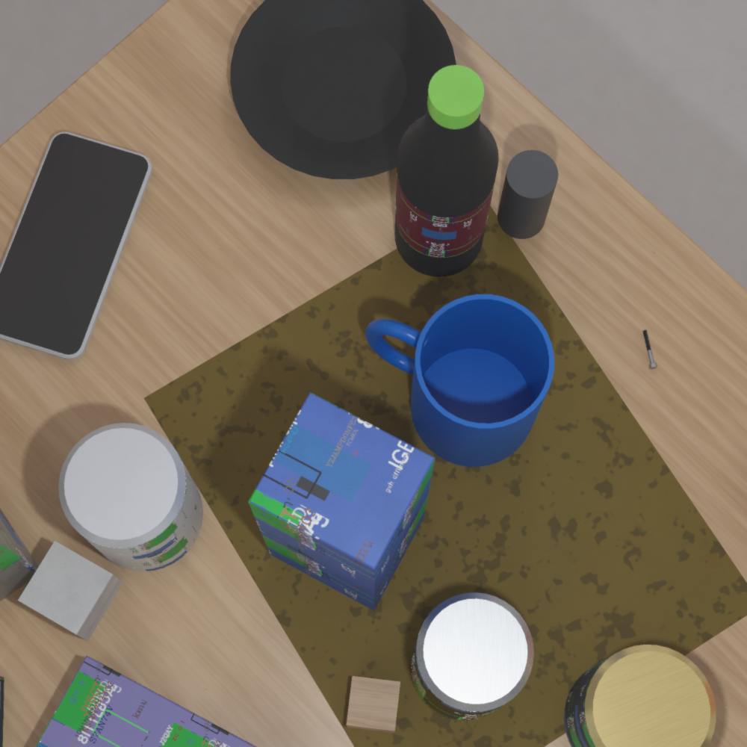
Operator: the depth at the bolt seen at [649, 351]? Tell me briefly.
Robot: Close to 107.0 cm.
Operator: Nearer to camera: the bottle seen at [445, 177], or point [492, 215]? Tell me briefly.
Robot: The closer one is the bottle seen at [445, 177].
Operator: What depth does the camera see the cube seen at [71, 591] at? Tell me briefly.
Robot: Somewhere near 99.1 cm.
